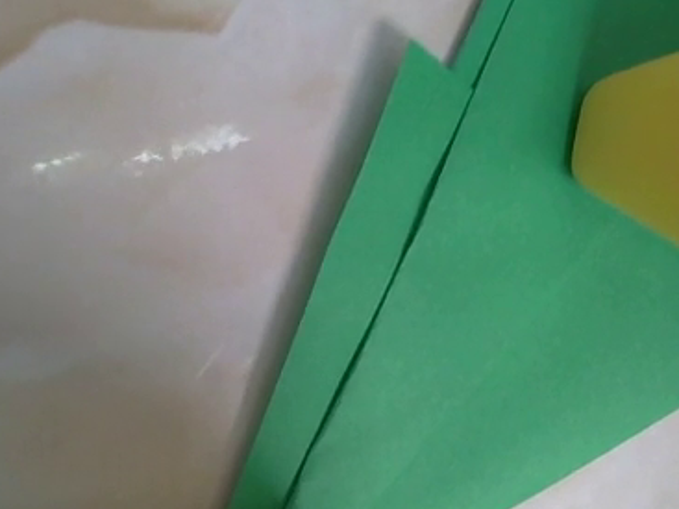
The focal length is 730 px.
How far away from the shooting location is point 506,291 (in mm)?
108

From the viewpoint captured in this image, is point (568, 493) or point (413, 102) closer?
point (413, 102)

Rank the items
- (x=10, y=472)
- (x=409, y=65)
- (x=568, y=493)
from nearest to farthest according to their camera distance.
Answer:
(x=10, y=472) < (x=409, y=65) < (x=568, y=493)

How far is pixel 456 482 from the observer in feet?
0.353

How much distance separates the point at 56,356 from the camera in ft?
0.243

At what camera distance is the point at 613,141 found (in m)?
0.102

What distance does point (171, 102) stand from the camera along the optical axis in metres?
0.078

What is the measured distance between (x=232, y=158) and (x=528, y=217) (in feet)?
0.156

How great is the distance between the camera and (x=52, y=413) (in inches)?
2.93

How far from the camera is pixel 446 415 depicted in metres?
0.105

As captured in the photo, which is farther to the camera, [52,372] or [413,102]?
[413,102]

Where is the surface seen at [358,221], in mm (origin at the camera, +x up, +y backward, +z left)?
(4, -93, -2)

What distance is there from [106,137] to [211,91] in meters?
0.013

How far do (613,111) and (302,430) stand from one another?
0.060 m

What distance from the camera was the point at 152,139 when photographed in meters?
0.077

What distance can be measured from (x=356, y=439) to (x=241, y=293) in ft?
0.088

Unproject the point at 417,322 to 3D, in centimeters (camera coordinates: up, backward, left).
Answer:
(-0.9, -10.0, -1.0)

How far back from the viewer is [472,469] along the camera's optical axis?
0.109 meters

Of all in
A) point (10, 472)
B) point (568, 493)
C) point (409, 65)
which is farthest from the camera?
point (568, 493)

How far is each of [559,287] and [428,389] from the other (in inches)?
1.10

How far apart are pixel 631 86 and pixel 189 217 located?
0.200ft

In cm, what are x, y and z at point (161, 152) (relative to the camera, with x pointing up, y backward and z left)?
(1.1, -7.8, 1.9)

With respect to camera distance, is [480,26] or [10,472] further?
[480,26]
